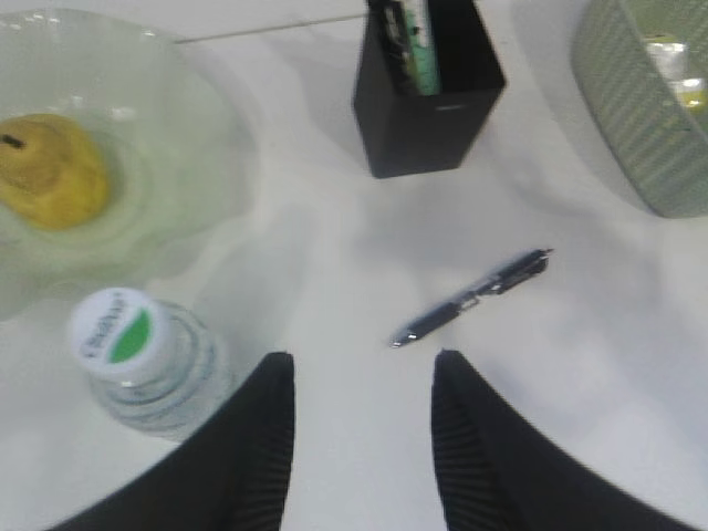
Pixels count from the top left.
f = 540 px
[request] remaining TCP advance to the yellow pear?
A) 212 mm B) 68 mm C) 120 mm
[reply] A)
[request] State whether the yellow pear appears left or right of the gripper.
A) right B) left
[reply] B)
